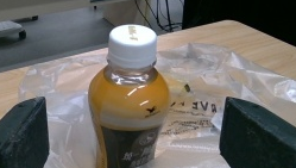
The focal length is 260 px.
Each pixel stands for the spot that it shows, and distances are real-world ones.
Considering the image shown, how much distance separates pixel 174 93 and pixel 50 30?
1.796m

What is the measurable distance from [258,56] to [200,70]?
0.801ft

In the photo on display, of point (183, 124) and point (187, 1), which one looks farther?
point (187, 1)

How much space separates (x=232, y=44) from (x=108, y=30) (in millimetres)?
1545

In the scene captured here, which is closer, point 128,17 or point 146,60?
point 146,60

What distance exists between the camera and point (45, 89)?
253mm

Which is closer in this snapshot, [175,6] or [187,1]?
[187,1]

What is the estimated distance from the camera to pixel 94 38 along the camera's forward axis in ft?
6.093

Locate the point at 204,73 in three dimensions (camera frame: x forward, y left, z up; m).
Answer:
(0.330, -0.066, 0.013)

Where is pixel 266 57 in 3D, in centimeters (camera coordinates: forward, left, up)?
(52.0, -21.6, 4.7)

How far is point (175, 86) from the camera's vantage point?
332mm

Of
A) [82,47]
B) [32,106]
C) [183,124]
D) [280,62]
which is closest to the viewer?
[32,106]

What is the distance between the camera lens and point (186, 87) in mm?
341

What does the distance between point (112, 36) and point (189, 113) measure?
0.213 m

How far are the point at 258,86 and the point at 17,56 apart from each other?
1593 mm

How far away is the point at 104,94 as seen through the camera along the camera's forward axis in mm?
166

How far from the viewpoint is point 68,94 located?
0.269m

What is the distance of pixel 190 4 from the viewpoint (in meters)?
1.530

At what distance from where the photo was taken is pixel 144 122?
16.9 cm

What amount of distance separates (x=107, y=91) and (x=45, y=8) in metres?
1.333

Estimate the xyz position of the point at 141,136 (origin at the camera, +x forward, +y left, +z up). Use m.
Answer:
(0.177, 0.005, -0.036)

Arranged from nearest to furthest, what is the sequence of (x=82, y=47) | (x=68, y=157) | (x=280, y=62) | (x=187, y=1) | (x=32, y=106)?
(x=32, y=106) → (x=68, y=157) → (x=280, y=62) → (x=187, y=1) → (x=82, y=47)

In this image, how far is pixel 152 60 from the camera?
0.540ft
